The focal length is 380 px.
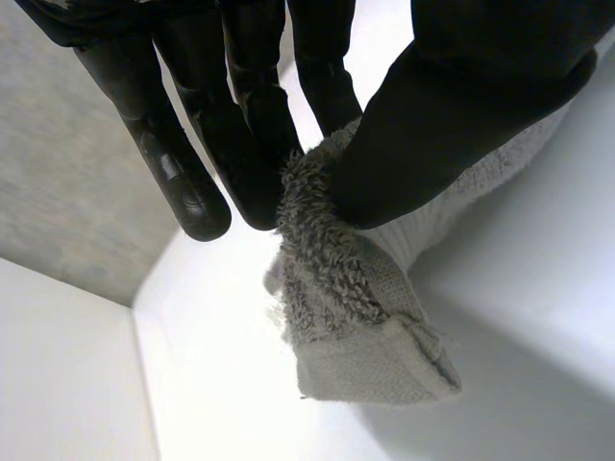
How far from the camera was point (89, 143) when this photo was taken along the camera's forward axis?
2.173 feet

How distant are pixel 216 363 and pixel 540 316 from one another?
0.33 m

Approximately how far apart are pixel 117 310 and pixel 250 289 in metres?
0.41

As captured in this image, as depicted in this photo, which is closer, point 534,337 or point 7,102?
point 534,337

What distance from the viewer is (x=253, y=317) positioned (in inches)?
16.48

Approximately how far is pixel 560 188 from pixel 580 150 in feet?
0.10

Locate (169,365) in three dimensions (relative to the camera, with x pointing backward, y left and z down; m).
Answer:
(-0.512, 0.189, 0.180)

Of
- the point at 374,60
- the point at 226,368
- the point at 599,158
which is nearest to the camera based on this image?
the point at 599,158

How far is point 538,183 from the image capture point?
259 millimetres

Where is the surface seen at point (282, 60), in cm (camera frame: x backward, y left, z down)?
(-78.2, 5.3, -36.2)

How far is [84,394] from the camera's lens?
0.47m

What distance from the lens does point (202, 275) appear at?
57.2 cm

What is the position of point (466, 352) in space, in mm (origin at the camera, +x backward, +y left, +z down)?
(-239, -101, 76)

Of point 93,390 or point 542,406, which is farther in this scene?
point 93,390

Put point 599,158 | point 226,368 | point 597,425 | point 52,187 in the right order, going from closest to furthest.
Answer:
point 597,425
point 599,158
point 226,368
point 52,187

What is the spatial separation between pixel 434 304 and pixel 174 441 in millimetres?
342

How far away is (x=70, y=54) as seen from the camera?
61.4 cm

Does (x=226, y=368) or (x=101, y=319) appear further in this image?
(x=101, y=319)

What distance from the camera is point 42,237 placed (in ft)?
2.20

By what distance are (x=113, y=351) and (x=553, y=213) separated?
61.1cm

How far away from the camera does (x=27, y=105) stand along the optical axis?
606 mm

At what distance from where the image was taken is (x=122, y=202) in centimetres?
71.6

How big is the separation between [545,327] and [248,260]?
1.135 feet
